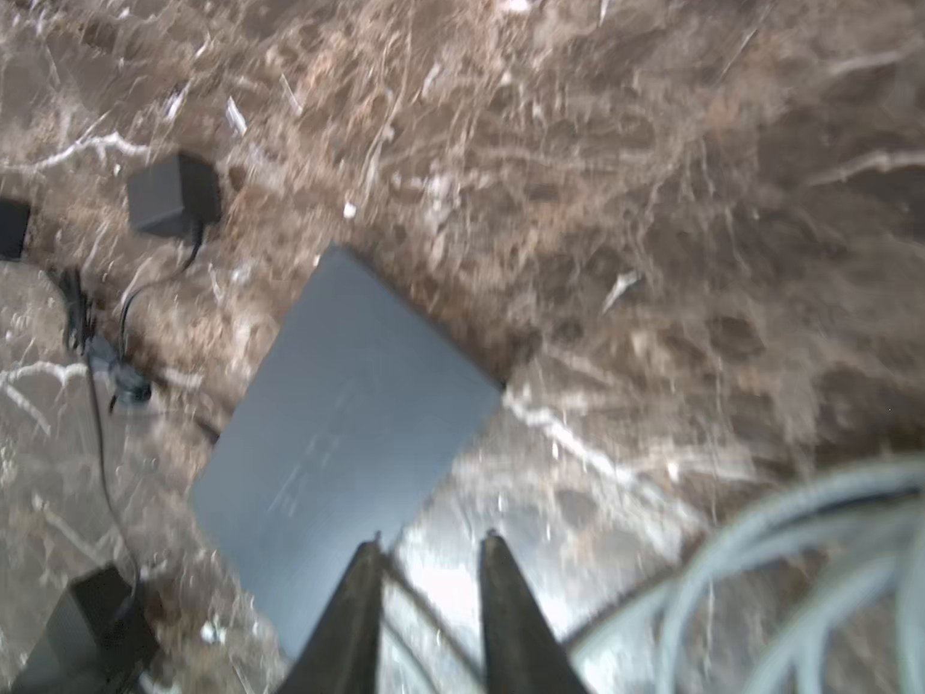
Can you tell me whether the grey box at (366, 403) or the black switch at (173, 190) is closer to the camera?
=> the grey box
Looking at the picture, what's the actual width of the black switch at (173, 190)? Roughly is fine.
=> 2 inches
